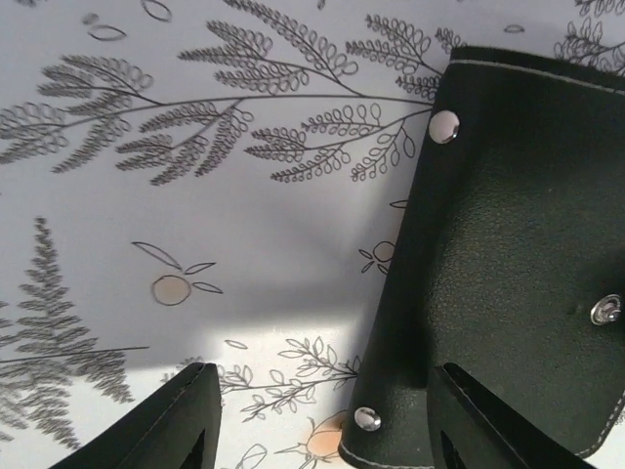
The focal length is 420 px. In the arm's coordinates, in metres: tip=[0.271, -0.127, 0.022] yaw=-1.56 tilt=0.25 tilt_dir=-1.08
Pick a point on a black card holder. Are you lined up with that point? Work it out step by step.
Black card holder: pixel (564, 195)
Where the gripper would land: (312, 346)
Offset right in the picture ≈ 0.053 m
Offset up in the picture ≈ 0.040 m
Picture right, in the arm's axes = (cos(yaw), sin(yaw)) = (cos(-1.56), sin(-1.56)) = (0.011, -1.000)
Picture up, in the arm's axes = (-sin(yaw), cos(yaw)) = (1.000, 0.011)
Move = offset right * picture right + offset up * picture up = 0.053 * (0.011, -1.000) + 0.040 * (1.000, 0.011) = (0.041, -0.053) m
Target = tip + move = (0.271, -0.127) + (0.041, -0.053) = (0.312, -0.180) m
Distance to move = sqrt(0.041^2 + (-0.053)^2) = 0.067 m
Lined up (within 0.02 m)? 0.067 >= 0.02, so no
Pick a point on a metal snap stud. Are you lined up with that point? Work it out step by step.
Metal snap stud: pixel (444, 124)
Where the gripper would land: (312, 346)
Offset right in the picture ≈ 0.027 m
Offset up in the picture ≈ 0.056 m
Picture right, in the arm's axes = (cos(yaw), sin(yaw)) = (cos(-1.56), sin(-1.56)) = (0.011, -1.000)
Picture up, in the arm's axes = (-sin(yaw), cos(yaw)) = (1.000, 0.011)
Move = offset right * picture right + offset up * picture up = 0.027 * (0.011, -1.000) + 0.056 * (1.000, 0.011) = (0.056, -0.026) m
Target = tip + move = (0.271, -0.127) + (0.056, -0.026) = (0.327, -0.153) m
Distance to move = sqrt(0.056^2 + (-0.026)^2) = 0.062 m
Lined up (within 0.02 m)? 0.062 >= 0.02, so no
